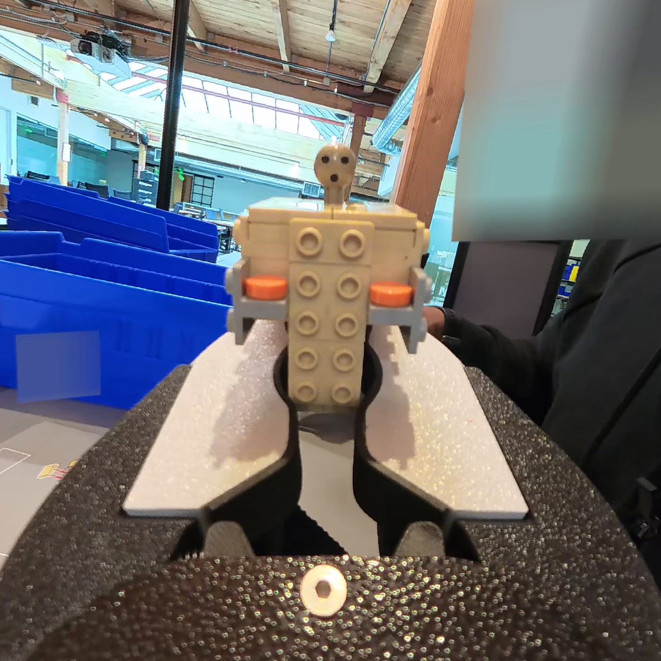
- How much greater is the camera distance to the point at (455, 379) than to the point at (173, 480)?
- By about 24 millimeters.
- What's the range from the camera to the point at (230, 437)?
- It's roughly 74 millimeters from the lens.
- Answer this for the image: the point at (640, 467) closer to the camera than the point at (282, 590)?
- no
